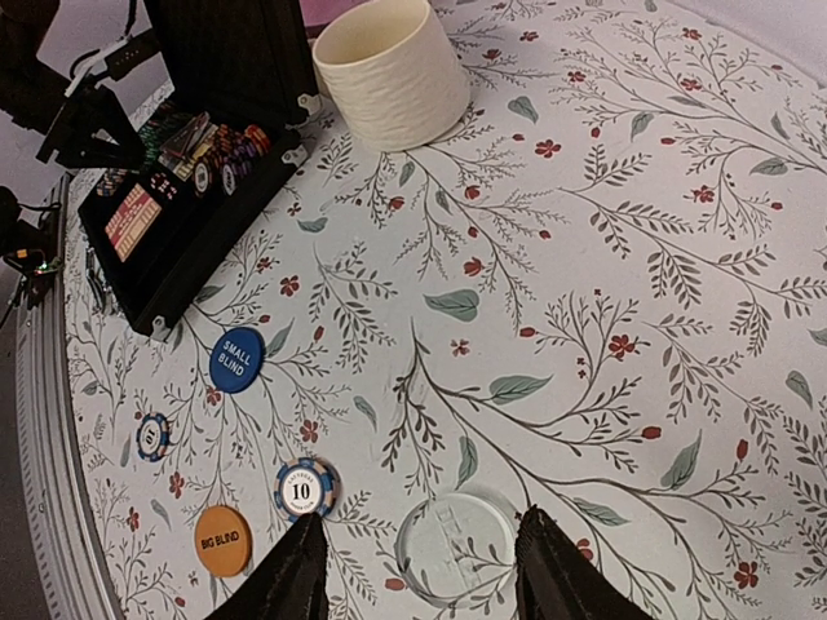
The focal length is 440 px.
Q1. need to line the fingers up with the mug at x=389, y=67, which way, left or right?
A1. left

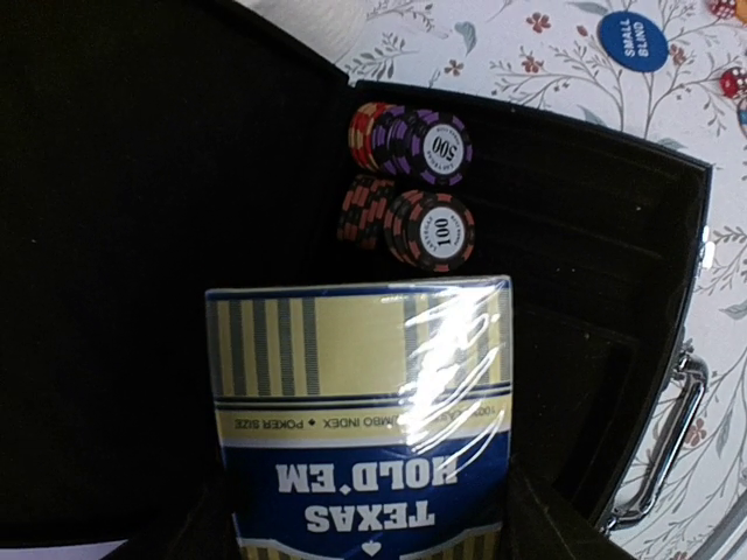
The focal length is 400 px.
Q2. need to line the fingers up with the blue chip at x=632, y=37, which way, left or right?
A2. right

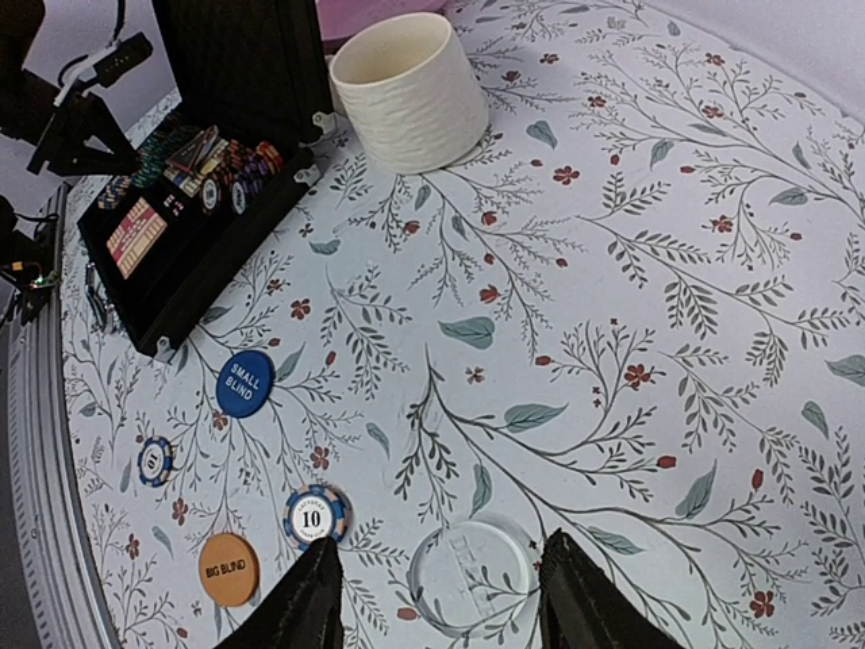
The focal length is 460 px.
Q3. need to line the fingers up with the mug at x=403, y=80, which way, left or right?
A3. left

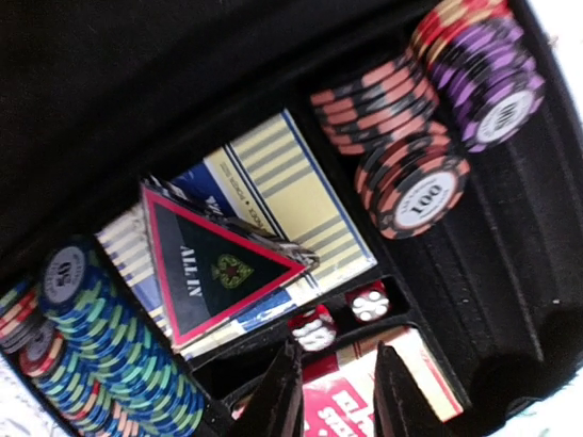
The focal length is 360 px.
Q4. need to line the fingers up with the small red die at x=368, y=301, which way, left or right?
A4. right

